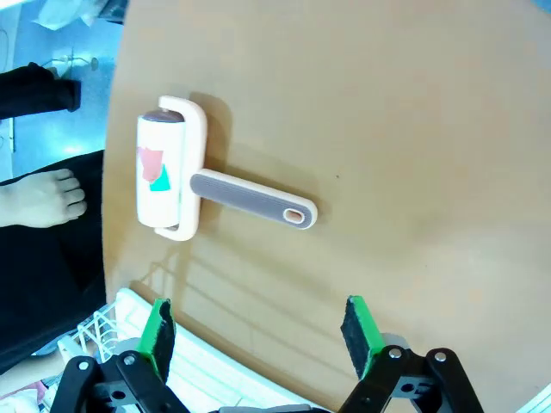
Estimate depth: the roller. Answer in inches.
10.0
